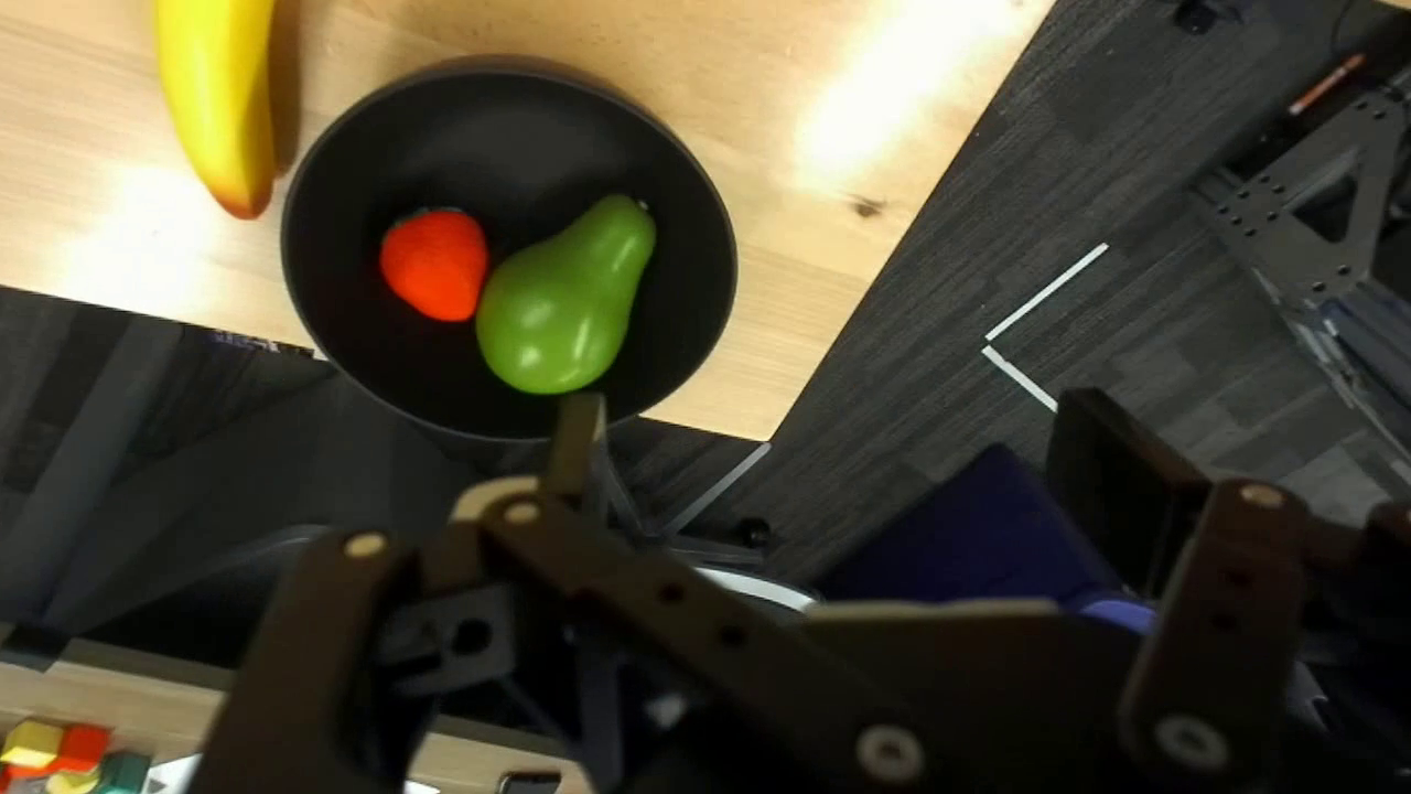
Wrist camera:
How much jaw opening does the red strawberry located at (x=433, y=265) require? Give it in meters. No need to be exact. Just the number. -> 0.05
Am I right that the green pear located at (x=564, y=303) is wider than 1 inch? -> yes
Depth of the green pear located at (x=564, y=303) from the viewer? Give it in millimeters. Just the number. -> 359
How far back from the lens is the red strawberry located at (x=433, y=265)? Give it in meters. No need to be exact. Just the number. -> 0.36
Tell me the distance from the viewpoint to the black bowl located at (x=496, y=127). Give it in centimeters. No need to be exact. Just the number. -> 35
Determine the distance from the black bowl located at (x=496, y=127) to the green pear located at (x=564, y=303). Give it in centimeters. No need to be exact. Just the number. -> 8
